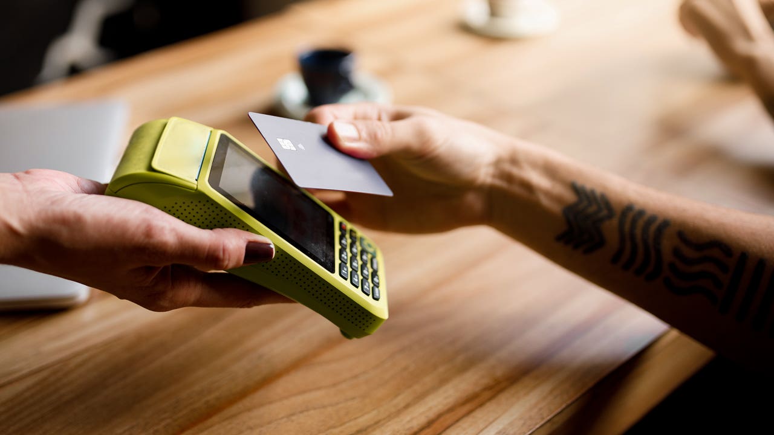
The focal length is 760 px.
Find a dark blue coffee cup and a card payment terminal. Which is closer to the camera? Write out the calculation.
Dark blue coffee cup: pixel (326, 74), depth ~ 72.6 cm
Card payment terminal: pixel (257, 208), depth ~ 47.1 cm
Depths: 47.1 < 72.6
Closer: card payment terminal
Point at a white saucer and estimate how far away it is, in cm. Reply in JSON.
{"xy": [300, 94], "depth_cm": 77.9}
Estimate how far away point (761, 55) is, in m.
0.753
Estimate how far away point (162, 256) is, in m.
0.429
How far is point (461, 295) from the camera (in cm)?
56.3
